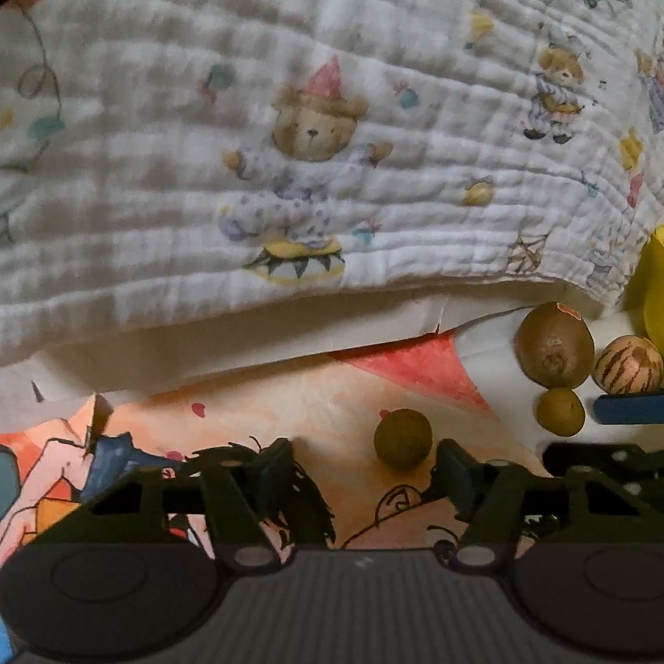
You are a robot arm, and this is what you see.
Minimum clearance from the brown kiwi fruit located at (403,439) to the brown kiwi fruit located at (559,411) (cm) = 7.6
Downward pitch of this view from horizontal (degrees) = 40
